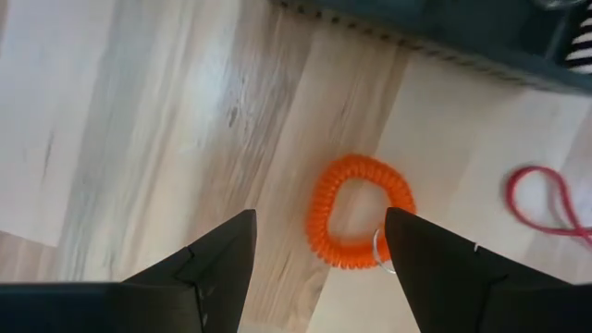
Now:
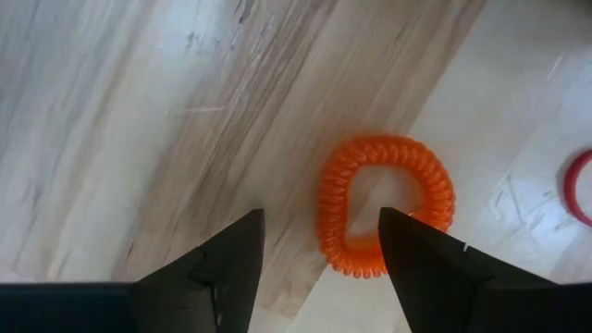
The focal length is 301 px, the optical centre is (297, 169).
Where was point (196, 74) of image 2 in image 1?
[206, 163]
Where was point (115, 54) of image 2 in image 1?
[153, 159]
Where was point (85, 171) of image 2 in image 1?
[141, 239]
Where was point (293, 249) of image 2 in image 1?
[293, 278]
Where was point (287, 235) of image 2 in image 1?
[286, 268]
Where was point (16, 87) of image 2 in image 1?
[97, 190]
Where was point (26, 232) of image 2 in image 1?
hidden
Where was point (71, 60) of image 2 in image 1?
[127, 168]
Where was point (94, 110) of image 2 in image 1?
[144, 197]
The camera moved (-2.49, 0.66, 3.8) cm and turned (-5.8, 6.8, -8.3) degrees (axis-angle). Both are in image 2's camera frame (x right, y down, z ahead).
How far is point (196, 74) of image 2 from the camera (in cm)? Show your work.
Same point in image 1: (206, 163)
Lens distortion: small
Corrected for the turn = (206, 163) rotated by (5.8, -6.8, 8.3) degrees = (169, 115)
Shift in y = 115 − 74 = 41 px
Pixels from centre = 115 − 169 = -54 px
Depth = (focal length × move down − pixels from centre × move ahead) / shift = (301 × 0.66 − (-54) × 3.8) / 41 = (198.66 − (-205.2)) / 41 = 403.86 / 41 = 9.9 cm
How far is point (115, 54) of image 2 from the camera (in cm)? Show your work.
Same point in image 1: (153, 159)
Lens distortion: small
Corrected for the turn = (153, 159) rotated by (5.8, -6.8, 8.3) degrees = (110, 101)
Shift in y = 101 − 54 = 47 px
Pixels from centre = 101 − 169 = -68 px
Depth = (focal length × move down − pixels from centre × move ahead) / shift = (301 × 0.66 − (-68) × 3.8) / 47 = (198.66 − (-258.4)) / 47 = 457.06 / 47 = 9.7 cm
